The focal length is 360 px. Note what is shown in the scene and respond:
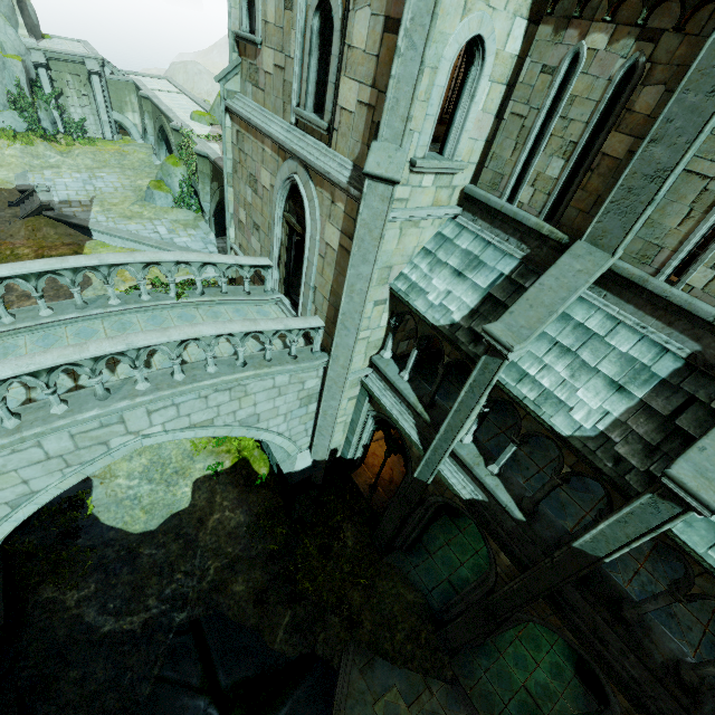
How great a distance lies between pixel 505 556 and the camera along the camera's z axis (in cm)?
822

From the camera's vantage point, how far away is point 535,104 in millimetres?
6516

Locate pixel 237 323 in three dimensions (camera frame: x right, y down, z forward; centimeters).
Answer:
(-255, -72, 760)

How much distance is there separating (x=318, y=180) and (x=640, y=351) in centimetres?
704

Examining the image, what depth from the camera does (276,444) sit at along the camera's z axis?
36.2 ft

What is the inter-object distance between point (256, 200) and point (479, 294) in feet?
24.7

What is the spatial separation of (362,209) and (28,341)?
25.7 ft

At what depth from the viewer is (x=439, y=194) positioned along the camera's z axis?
7.78 meters

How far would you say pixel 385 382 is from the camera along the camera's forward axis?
10281 mm

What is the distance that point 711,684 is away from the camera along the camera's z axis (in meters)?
5.82

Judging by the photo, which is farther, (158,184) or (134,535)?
(158,184)

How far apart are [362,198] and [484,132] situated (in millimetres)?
3131

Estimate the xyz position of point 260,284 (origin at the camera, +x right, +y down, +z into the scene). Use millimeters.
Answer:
(-3280, -2483, 12133)

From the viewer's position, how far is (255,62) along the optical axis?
934 cm

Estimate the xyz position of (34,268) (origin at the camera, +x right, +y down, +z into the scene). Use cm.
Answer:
(-670, -184, 741)

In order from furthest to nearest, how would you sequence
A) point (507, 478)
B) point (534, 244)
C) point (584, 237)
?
1. point (507, 478)
2. point (534, 244)
3. point (584, 237)

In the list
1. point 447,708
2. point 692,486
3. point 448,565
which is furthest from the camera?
point 448,565

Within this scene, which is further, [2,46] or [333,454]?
[2,46]

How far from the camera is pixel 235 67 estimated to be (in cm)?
1009

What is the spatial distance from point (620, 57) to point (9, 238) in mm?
28604

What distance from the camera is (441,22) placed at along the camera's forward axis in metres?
5.46

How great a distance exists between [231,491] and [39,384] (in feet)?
26.5

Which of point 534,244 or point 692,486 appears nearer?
point 692,486
